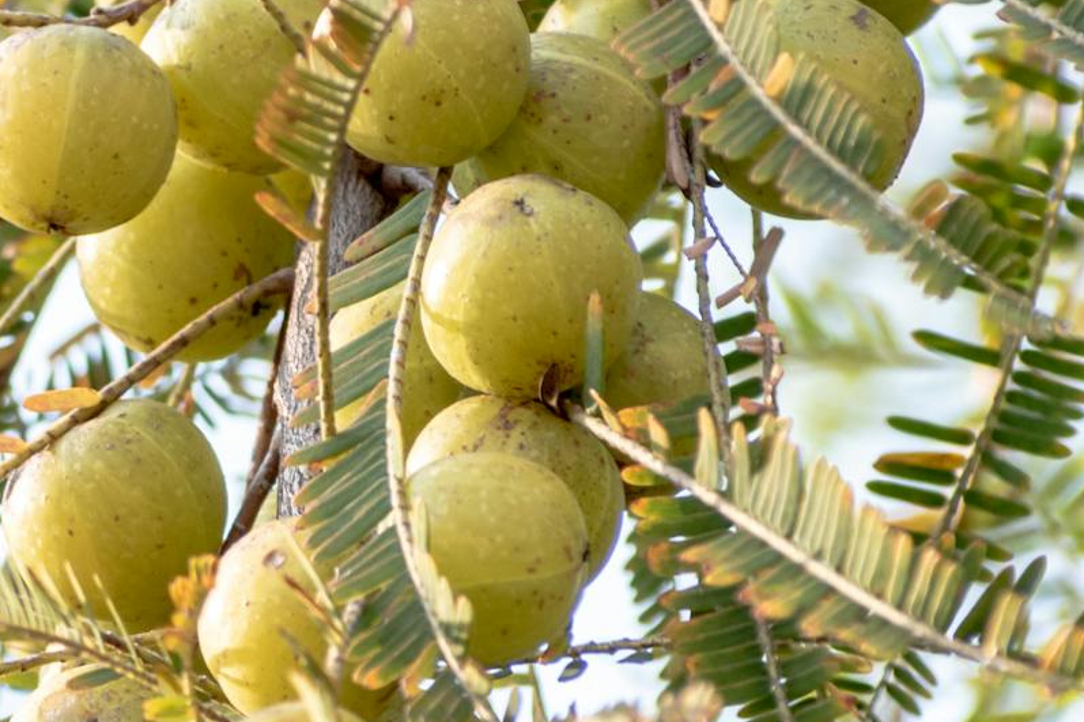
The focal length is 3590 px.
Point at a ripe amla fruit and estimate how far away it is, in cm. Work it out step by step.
Location: (846, 71)
Edges: (799, 215), (867, 8)
Apparent size = sqrt((867 - 799)^2 + (215 - 8)^2) = 218 px
Actual size: about 2.9 cm
Distance from the camera = focal length * actual size / apparent size = 3590 * 2.9 / 218 = 47.8 cm
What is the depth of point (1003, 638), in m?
0.397
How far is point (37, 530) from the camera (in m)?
0.476
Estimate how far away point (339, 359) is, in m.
0.462
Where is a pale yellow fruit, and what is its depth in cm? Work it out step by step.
Location: (120, 510)
Edges: (46, 583), (200, 430)
Apparent size = sqrt((200 - 46)^2 + (583 - 430)^2) = 217 px
Actual size: about 2.9 cm
Distance from the camera = focal length * actual size / apparent size = 3590 * 2.9 / 217 = 48.0 cm
